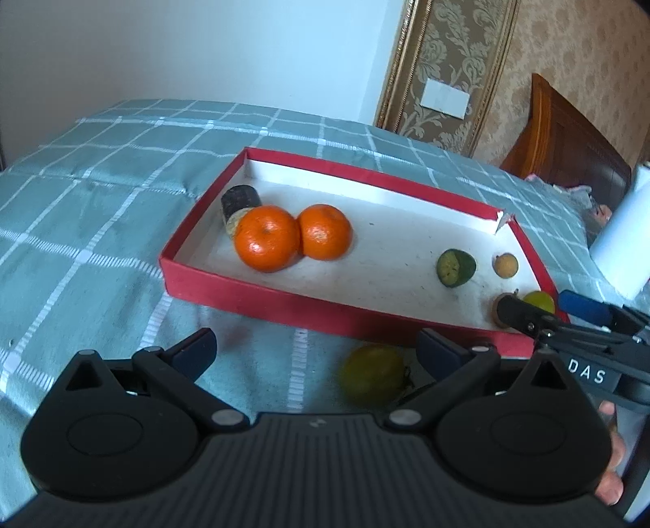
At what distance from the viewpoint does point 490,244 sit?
0.999ft

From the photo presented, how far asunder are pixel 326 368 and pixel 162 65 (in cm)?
83.1

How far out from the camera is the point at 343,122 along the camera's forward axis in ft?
1.820

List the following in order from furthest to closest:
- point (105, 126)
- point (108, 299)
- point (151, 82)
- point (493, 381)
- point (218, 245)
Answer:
point (151, 82), point (105, 126), point (218, 245), point (108, 299), point (493, 381)

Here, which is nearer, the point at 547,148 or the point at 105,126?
the point at 105,126

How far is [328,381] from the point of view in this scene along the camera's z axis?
158 millimetres

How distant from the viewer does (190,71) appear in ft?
2.103

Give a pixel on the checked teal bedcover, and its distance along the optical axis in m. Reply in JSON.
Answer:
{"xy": [271, 369], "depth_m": 0.157}

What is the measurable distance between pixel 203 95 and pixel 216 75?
0.213ft

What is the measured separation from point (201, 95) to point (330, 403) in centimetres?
81.5

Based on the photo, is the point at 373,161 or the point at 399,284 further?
the point at 373,161

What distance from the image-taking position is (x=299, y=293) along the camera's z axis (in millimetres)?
201

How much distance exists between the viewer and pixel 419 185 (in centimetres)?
30.4

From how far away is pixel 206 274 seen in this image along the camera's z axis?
15.5 cm

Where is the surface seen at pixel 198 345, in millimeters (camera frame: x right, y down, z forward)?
(-50, 37, 117)

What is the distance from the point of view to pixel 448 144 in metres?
0.861

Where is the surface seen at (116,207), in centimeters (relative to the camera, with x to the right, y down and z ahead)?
(-18.5, -4.6, 23.4)

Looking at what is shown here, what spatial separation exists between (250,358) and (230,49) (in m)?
0.782
